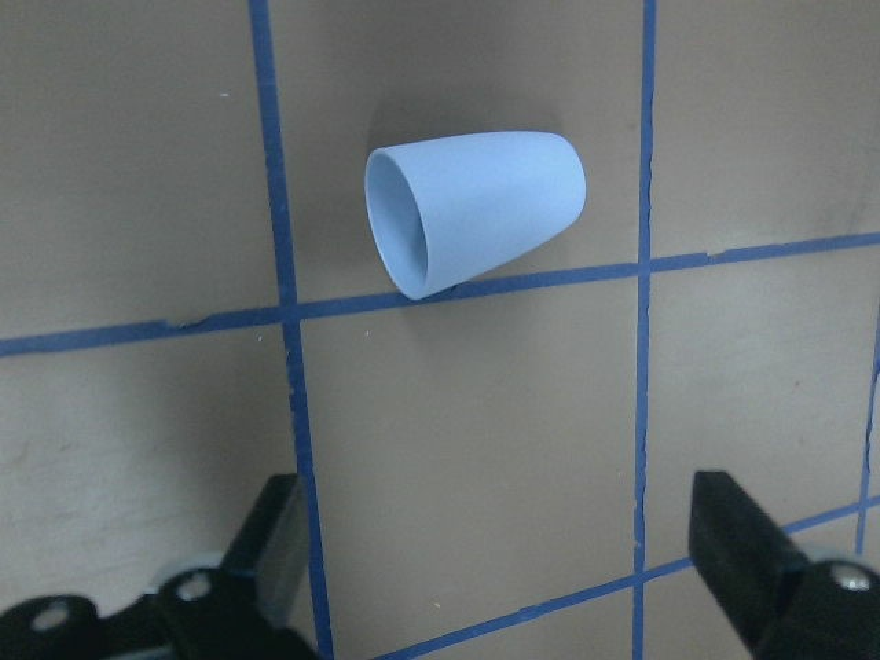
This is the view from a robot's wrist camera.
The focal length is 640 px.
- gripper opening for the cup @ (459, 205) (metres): 0.069
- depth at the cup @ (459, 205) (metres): 0.307
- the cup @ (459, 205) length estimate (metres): 0.118
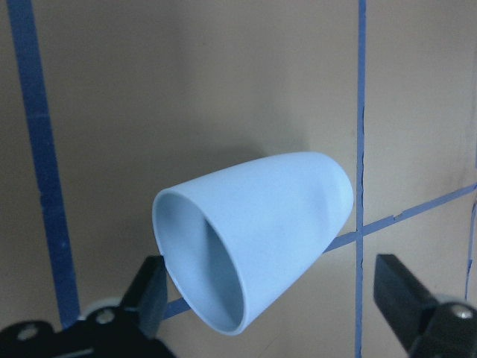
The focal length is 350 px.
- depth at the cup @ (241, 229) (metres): 0.150
